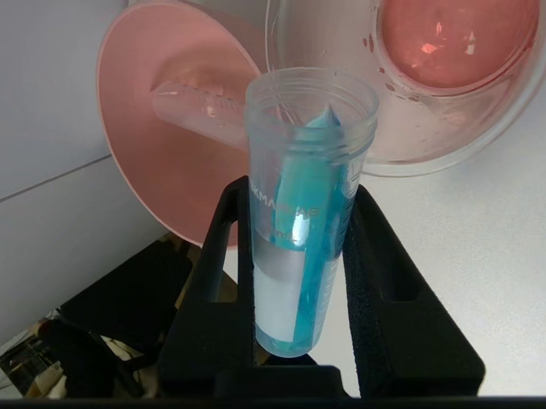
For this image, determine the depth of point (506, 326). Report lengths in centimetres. 24.2
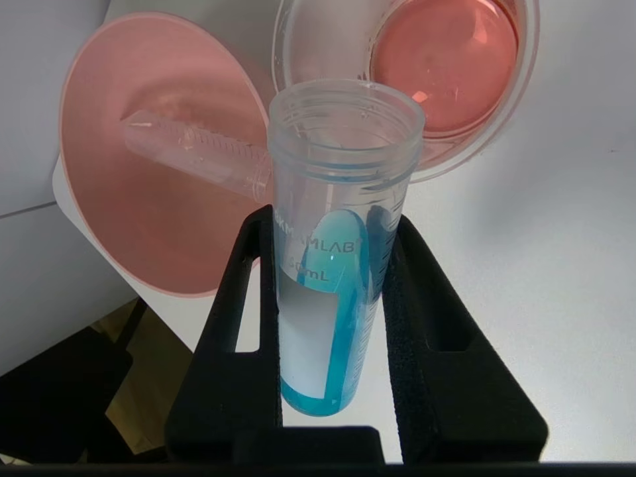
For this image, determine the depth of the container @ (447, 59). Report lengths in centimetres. 21.9
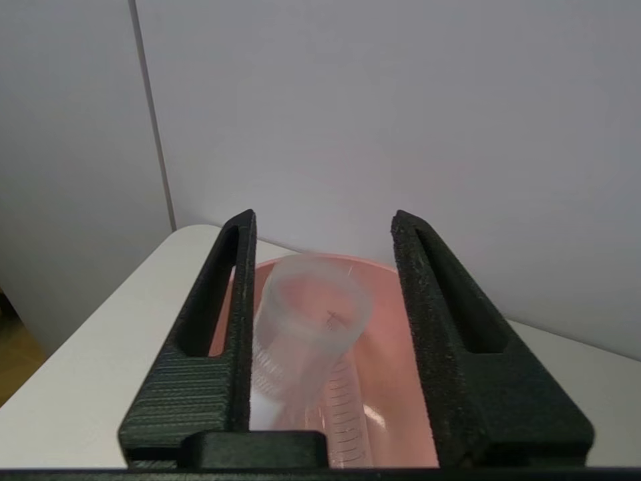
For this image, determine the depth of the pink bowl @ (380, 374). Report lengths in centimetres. 24.6
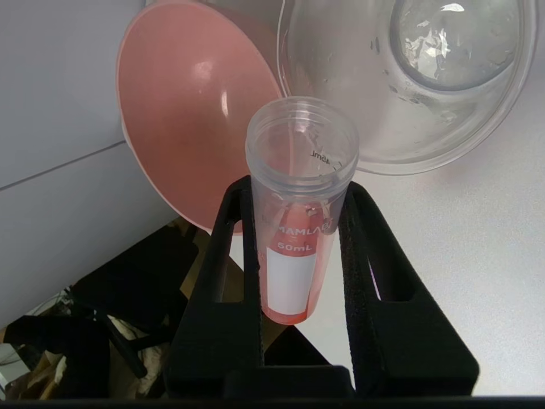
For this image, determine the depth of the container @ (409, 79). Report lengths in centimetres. 21.4
